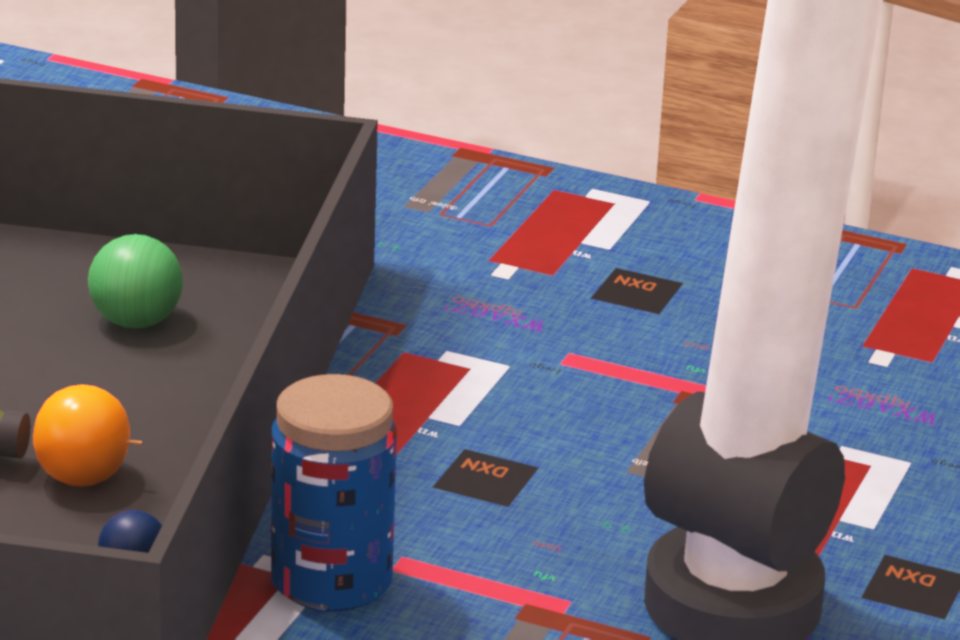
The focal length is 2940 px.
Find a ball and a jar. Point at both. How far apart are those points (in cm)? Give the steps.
Ball: pixel (135, 281), depth ~ 205.8 cm
Jar: pixel (333, 492), depth ~ 175.5 cm
Difference across the image ~ 20.1 cm
Depth difference = 205.8 - 175.5 = 30.3 cm
Total distance = sqrt(difference across the image**2 + depth difference**2) = sqrt(20.1**2 + 30.3**2) = 36.4 cm
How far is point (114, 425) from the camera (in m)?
1.885
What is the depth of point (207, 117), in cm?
216.1
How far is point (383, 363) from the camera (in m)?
2.075
